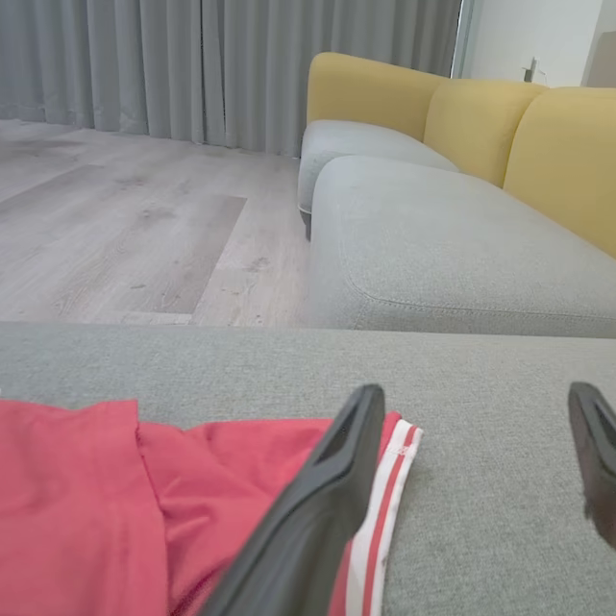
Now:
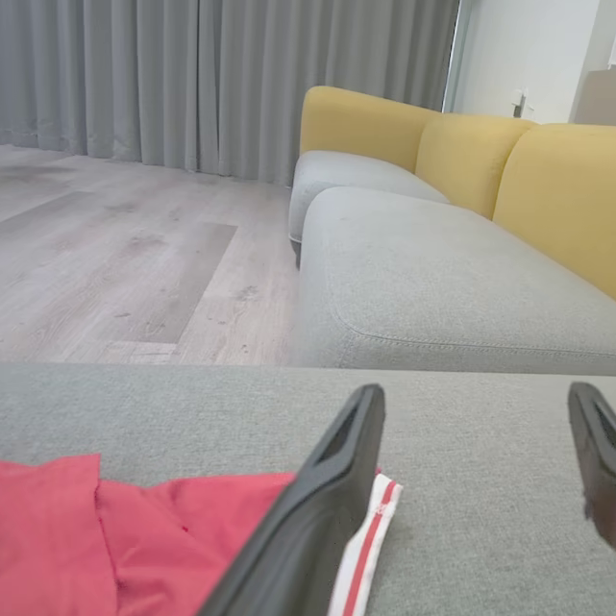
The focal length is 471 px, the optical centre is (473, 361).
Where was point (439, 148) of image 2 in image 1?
[448, 115]
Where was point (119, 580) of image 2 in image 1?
[163, 509]
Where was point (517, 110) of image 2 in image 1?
[528, 74]
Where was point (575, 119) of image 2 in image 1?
[587, 82]
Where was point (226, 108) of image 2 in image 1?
[231, 77]
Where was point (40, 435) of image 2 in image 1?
[77, 386]
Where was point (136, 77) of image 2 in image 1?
[140, 47]
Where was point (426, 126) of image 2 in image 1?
[434, 92]
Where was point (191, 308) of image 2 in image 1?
[205, 279]
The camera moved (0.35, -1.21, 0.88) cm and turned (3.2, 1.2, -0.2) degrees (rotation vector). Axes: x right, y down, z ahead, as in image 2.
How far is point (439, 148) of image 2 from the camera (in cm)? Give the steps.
Same point in image 1: (448, 115)
Lens distortion: small
With the camera's turn undone = (448, 115) rotated by (-3.2, -1.2, 0.2) degrees = (440, 147)
Disparity in x = 440 - 439 = 1 px, too small to triangulate
Depth by eye ≈ 218.5 cm
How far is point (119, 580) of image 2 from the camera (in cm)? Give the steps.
Same point in image 1: (163, 509)
Lens distortion: too large to triangulate
Depth by eye ≈ 15.7 cm
